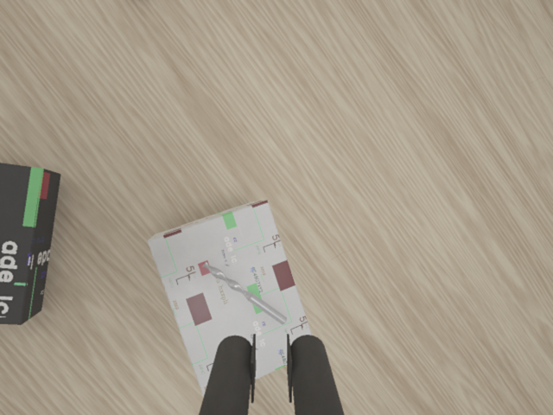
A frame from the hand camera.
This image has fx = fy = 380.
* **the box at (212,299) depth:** 255 mm
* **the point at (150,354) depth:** 315 mm
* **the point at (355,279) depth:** 361 mm
